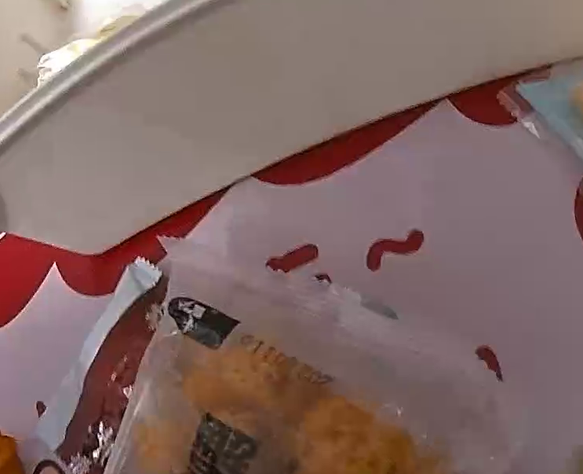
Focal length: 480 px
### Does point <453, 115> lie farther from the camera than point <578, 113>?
Yes.

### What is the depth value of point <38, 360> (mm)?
Approximately 183 millimeters.

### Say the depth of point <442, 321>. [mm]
Approximately 142 millimeters.

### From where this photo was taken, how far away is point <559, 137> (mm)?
Approximately 153 millimeters.

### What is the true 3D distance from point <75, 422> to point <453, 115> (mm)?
Approximately 179 millimeters.

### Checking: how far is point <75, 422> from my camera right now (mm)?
Approximately 154 millimeters.

